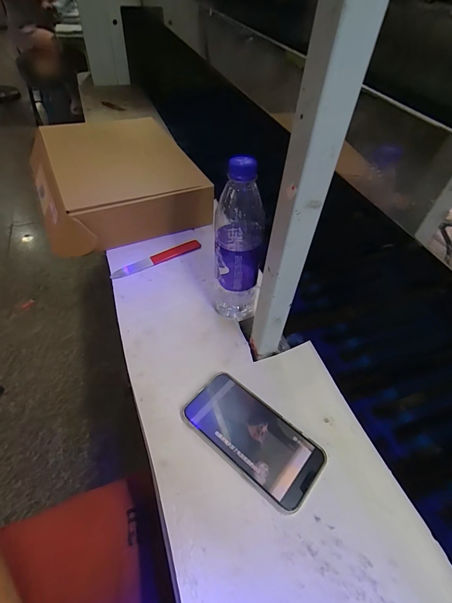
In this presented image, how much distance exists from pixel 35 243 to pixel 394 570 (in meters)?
2.06

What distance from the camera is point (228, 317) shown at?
1.624ft

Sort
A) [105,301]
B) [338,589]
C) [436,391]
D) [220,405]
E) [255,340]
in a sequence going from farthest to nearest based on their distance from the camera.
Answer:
1. [105,301]
2. [436,391]
3. [255,340]
4. [220,405]
5. [338,589]

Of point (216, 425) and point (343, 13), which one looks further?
point (216, 425)

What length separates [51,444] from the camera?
1045mm

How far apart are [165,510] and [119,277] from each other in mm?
356

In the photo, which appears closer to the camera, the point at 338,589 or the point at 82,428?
the point at 338,589

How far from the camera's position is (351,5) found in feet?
0.59

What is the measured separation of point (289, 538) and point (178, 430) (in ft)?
0.52

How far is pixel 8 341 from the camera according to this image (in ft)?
4.22

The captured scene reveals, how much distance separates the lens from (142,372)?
1.412 feet

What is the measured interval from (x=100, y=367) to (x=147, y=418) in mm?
907

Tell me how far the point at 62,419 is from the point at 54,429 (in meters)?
0.04

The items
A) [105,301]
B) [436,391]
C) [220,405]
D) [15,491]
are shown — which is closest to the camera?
[220,405]

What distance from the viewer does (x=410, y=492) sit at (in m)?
0.42

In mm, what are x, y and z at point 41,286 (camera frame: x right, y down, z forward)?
(-862, -71, 1516)

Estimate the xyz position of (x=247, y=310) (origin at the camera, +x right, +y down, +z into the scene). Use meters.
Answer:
(0.033, 0.013, 0.492)

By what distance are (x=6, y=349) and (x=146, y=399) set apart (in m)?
1.15

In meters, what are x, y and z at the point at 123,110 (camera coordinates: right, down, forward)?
(-0.348, -0.652, 1.105)

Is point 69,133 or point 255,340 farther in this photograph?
point 69,133

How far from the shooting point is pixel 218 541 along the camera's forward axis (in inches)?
12.48

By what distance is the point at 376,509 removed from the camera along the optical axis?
1.116ft

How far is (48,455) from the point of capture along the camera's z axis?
3.352 ft
